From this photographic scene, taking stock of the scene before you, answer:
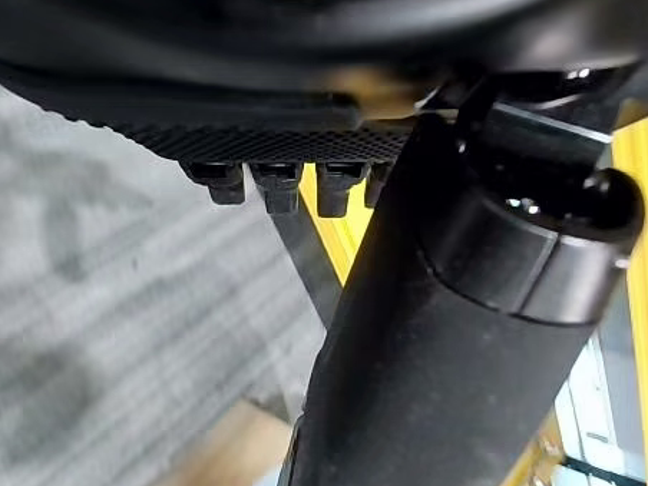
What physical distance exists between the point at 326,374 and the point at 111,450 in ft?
2.307

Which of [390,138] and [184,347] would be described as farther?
[184,347]

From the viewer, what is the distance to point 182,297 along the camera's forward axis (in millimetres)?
699

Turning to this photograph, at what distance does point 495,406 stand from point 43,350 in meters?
0.662

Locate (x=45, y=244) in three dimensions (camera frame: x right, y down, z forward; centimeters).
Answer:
(-37.0, 0.2, 57.5)

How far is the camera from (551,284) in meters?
0.062

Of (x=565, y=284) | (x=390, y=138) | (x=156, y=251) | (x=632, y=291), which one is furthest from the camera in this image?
(x=156, y=251)

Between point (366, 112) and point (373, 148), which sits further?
point (373, 148)

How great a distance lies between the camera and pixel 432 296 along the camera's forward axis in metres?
0.066

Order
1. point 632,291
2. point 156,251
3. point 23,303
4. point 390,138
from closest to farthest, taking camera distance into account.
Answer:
1. point 390,138
2. point 632,291
3. point 23,303
4. point 156,251

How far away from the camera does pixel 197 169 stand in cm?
14.3

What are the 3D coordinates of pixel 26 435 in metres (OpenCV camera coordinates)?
(-0.396, 0.256, 0.577)

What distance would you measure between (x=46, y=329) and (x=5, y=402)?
10.1 centimetres

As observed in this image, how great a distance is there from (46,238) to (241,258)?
0.293m

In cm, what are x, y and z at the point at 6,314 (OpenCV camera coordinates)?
(-40.7, 9.2, 55.5)

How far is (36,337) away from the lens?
577mm

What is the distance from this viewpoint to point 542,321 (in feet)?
0.214

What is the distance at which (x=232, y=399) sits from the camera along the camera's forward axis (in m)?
0.776

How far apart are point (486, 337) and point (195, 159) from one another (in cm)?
7.3

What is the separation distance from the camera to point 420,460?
0.082 meters

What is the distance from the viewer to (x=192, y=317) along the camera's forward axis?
2.334 ft

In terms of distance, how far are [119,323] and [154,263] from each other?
0.328ft
